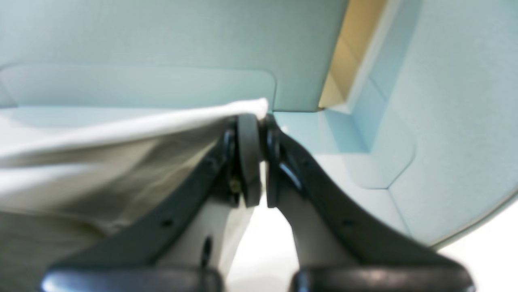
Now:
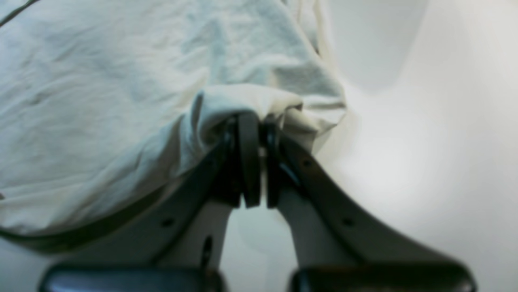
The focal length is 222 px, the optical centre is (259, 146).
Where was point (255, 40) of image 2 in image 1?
out of view
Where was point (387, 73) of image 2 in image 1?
out of view
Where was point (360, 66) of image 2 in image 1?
out of view
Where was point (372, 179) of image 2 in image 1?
out of view
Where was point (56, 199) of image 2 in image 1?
out of view
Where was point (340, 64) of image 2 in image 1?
out of view
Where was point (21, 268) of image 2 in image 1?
out of view
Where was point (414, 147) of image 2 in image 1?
out of view
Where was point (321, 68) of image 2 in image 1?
out of view
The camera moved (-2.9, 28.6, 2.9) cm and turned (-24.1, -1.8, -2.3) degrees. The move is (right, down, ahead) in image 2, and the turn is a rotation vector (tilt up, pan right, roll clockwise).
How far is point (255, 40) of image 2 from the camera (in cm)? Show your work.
In image 1: out of view, so can't triangulate
Estimated depth ≈ 19.4 cm
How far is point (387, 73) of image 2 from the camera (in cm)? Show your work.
In image 1: out of view, so can't triangulate
Estimated depth ≈ 23.7 cm
